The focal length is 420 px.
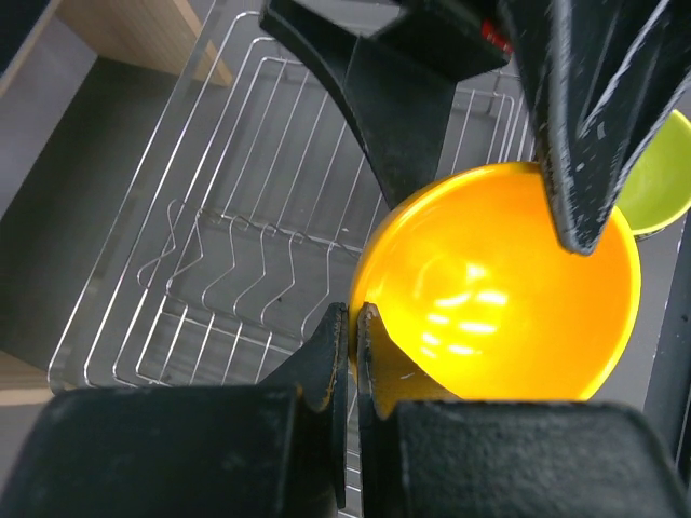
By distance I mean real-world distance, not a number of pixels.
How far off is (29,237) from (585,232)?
571mm

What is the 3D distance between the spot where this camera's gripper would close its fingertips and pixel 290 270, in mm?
287

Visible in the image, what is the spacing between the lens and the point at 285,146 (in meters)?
0.469

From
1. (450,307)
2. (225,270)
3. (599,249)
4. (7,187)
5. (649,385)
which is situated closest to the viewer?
(599,249)

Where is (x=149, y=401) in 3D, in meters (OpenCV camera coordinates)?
(-0.016, 0.012, 0.034)

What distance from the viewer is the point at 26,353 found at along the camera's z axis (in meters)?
0.446

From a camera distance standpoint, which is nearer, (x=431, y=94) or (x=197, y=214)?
(x=431, y=94)

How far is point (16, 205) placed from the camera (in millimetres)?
500

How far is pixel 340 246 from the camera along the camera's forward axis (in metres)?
0.428

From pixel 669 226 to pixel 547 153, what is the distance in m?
0.369

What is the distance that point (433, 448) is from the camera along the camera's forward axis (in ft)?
0.103

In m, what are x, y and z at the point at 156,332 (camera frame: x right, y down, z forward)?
(-0.200, 0.075, 0.430)

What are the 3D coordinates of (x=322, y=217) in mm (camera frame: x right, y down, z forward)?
(-30, -44, 440)

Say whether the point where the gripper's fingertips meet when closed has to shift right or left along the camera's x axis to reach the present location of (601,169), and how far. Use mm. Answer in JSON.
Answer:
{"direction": "right", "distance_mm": 72}

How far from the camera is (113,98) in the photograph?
1.713 ft

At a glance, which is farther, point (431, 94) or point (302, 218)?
point (302, 218)

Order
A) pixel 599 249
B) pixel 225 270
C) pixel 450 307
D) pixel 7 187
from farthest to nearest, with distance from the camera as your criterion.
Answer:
pixel 7 187
pixel 225 270
pixel 450 307
pixel 599 249

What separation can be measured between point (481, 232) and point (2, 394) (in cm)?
40.5

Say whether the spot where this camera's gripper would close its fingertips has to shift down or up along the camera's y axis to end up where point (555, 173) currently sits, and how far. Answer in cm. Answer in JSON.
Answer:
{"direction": "up", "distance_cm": 4.3}

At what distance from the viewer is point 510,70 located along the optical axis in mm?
456

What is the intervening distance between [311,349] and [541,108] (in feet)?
0.286

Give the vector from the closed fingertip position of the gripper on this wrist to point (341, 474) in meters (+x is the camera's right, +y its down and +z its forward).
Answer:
(-0.002, 0.014, -0.084)

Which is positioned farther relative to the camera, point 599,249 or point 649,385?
point 649,385

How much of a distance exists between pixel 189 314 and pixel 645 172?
1.433 ft

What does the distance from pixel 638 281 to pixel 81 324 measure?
493 millimetres

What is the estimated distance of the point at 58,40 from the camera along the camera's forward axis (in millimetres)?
498

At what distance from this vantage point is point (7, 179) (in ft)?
1.616
